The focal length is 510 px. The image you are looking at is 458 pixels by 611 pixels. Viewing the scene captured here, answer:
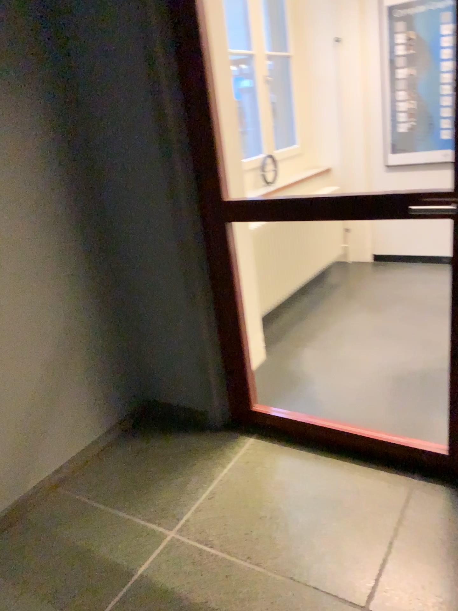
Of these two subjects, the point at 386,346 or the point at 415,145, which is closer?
the point at 386,346

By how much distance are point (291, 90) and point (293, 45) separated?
14.0 inches

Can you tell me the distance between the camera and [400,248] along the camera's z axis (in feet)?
14.8

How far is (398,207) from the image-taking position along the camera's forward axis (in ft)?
5.40

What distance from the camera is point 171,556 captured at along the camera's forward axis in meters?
1.76

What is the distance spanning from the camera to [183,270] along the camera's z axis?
2195 mm

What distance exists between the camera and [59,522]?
1.98 meters

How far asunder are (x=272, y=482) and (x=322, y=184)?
298cm

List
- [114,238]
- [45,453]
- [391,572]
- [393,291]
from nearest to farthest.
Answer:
[391,572] → [45,453] → [114,238] → [393,291]

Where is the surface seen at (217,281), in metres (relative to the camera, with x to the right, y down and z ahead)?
(-0.05, -0.07, 2.19)

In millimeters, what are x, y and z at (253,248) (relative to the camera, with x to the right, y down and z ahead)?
(165, -335, 3352)

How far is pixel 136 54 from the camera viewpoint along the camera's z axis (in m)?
1.91

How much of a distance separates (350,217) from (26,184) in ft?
4.18

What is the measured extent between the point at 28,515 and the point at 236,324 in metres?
1.15

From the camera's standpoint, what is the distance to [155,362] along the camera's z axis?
2.53 metres

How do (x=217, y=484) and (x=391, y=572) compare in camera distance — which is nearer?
(x=391, y=572)

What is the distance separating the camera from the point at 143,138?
2.05 metres

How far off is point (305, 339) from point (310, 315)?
15.7 inches

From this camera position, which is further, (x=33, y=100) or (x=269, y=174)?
(x=269, y=174)

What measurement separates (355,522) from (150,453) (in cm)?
98

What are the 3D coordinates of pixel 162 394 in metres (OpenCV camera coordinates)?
(-0.34, 0.48, 2.59)

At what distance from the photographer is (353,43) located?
13.3ft

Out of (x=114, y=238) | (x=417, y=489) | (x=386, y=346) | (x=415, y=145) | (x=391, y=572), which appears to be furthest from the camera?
(x=415, y=145)
